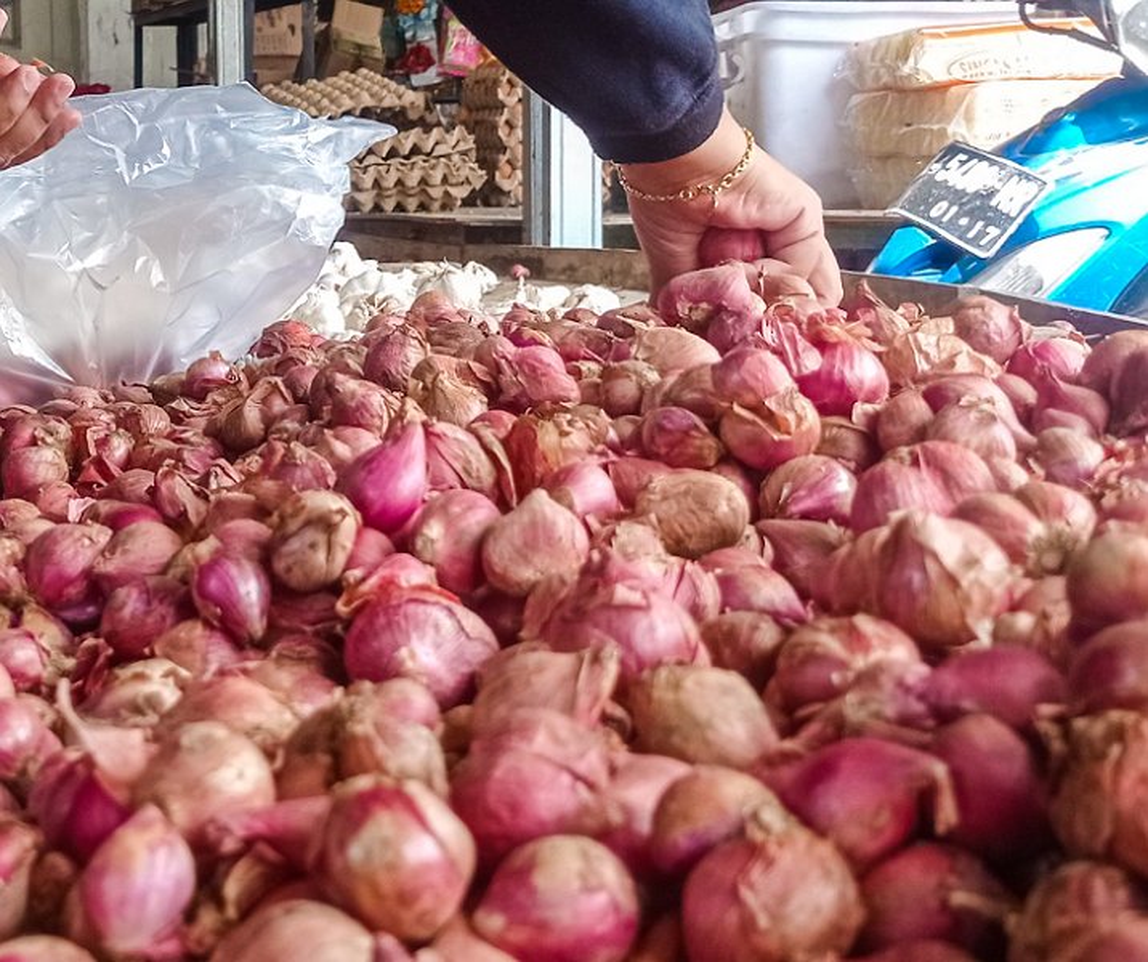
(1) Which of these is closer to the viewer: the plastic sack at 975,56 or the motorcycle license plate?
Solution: the motorcycle license plate
